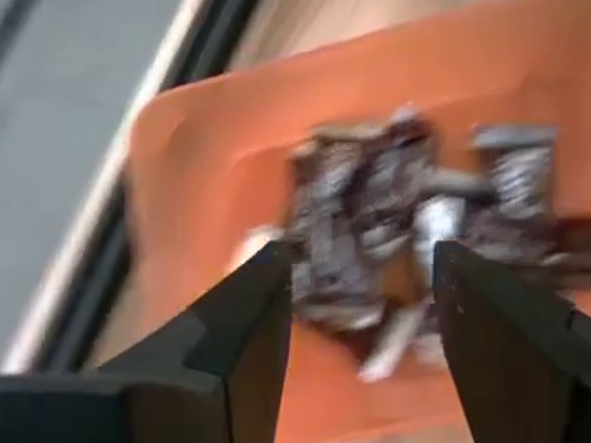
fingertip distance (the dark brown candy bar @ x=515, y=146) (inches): 5.2
